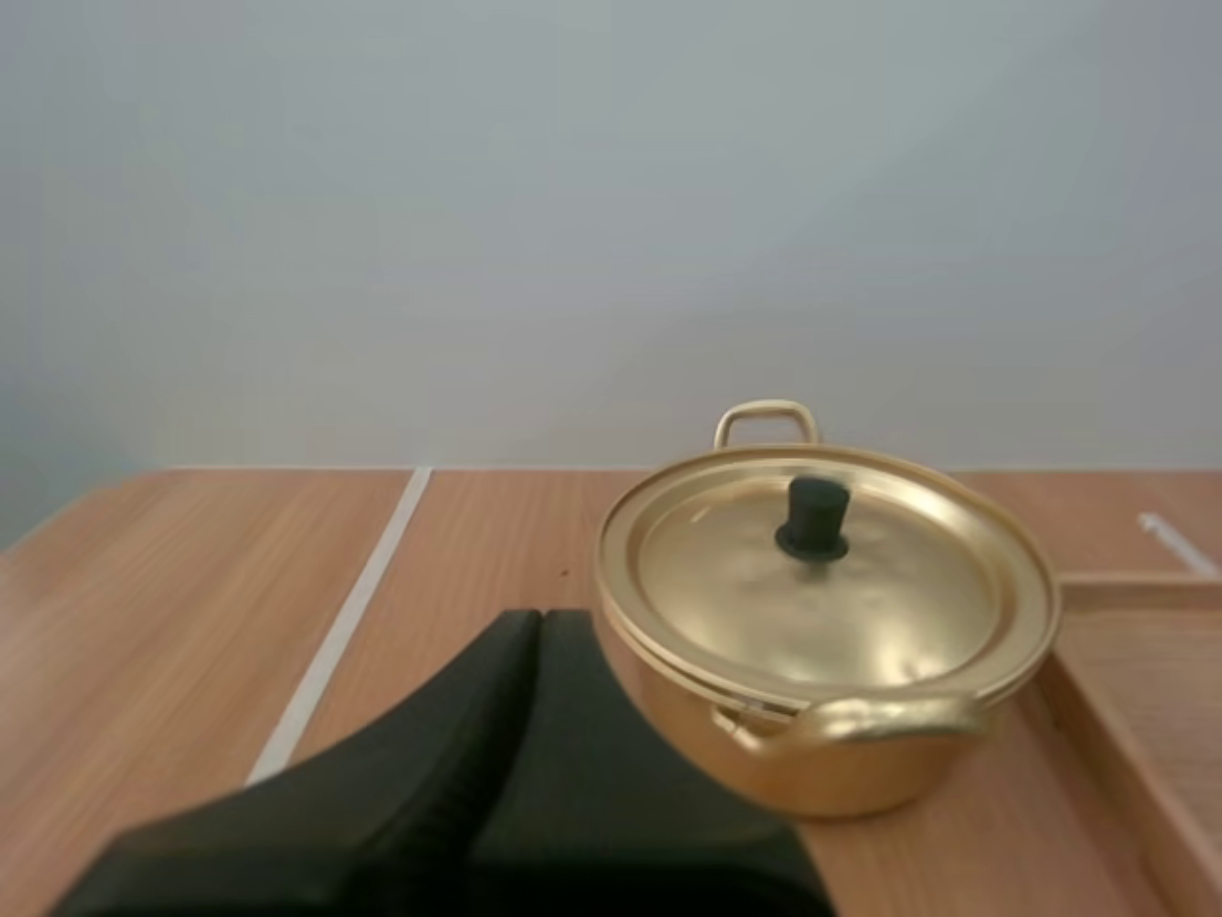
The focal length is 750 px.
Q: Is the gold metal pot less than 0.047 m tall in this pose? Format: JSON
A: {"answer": false}
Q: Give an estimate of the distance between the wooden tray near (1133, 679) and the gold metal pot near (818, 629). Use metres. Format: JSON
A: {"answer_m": 0.169}
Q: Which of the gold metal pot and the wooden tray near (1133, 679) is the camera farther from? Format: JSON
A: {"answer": "wooden tray"}
